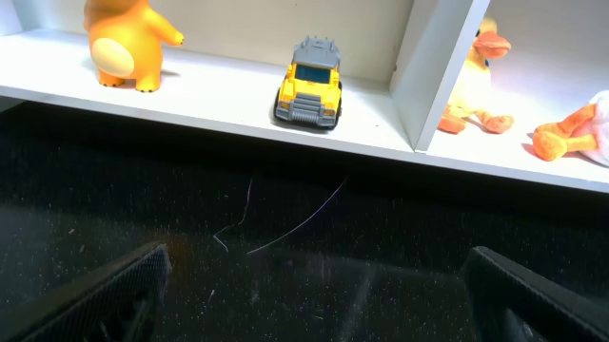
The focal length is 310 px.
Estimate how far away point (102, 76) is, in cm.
31.7
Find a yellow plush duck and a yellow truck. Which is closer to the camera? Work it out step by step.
Yellow plush duck: pixel (470, 95), depth ≈ 33.3 cm
Yellow truck: pixel (309, 94), depth ≈ 26.8 cm
Comparison: 26.8 < 33.3
Closer to the camera: yellow truck
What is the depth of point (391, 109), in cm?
36.6
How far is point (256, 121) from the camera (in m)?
0.298
